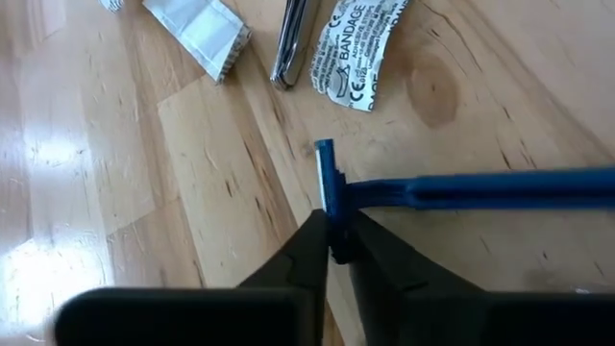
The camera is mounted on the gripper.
Operator: Let me know the depth of the thin dark-blue razor-like stick at pixel column 480, row 188. No need to be exact. Reply in plain English.
Robot: 92 mm from the camera.
Operator: What's farther from the viewpoint: the point at column 138, row 230 or the point at column 60, row 186? Reply in plain English.
Robot: It's the point at column 60, row 186.
Operator: Is the point at column 442, row 157 further back in the scene than the point at column 109, row 40?
Robot: No
Operator: At what distance from the camera does the point at column 100, row 131 appear? No need to be exact. Reply in plain English.
Robot: It's roughly 158 mm from the lens.
Operator: I'd like the distance from the camera to the point at column 209, row 115. No need to be exact. Reply in plain English.
Robot: Depth: 138 mm.
Operator: Camera distance of the point at column 208, row 168? No need to be exact. Reply in plain English.
Robot: Approximately 133 mm.
